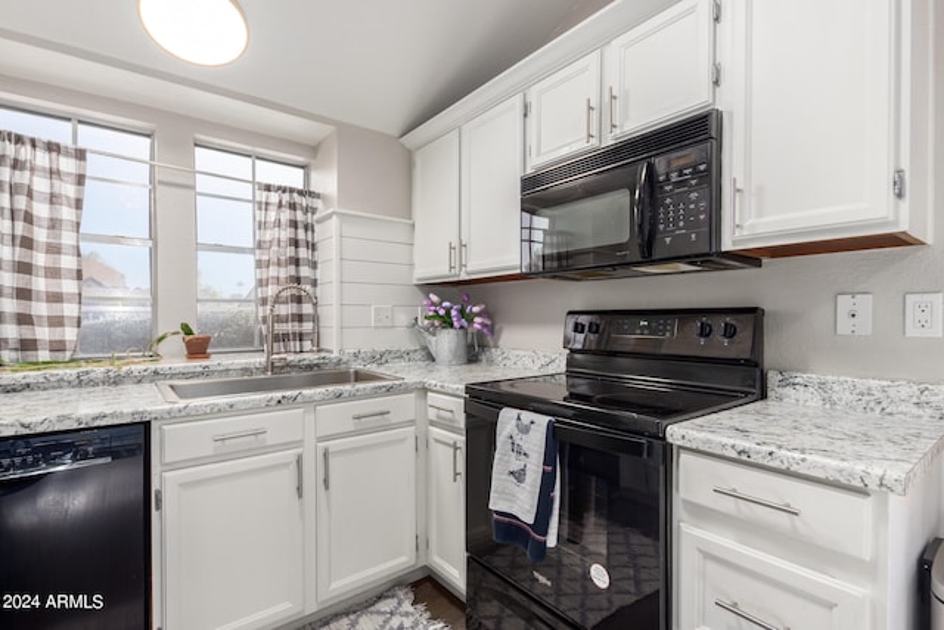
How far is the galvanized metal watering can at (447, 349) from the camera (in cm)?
253.5
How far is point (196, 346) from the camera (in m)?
2.215
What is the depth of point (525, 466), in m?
1.506
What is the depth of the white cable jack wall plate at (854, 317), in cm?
137.9
